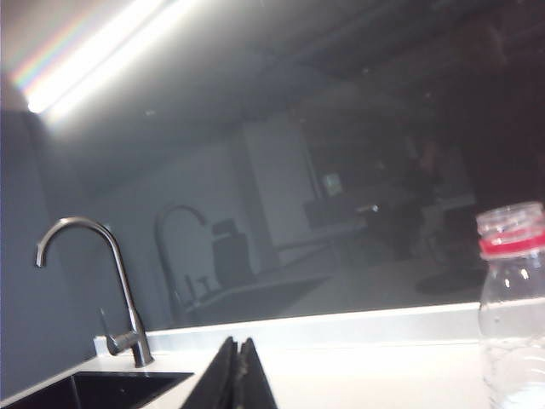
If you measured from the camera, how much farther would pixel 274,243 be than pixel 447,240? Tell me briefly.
7.1 inches.
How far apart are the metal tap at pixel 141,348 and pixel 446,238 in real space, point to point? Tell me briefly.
About 31.3 inches apart.
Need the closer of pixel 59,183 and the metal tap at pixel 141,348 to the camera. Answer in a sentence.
That's the metal tap at pixel 141,348.
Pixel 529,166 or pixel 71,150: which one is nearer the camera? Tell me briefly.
Pixel 529,166, by the look of it.
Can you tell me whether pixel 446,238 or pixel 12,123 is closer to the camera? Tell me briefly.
Looks like pixel 446,238.
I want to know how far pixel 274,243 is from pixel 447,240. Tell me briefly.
Best guess: 12.8 inches.
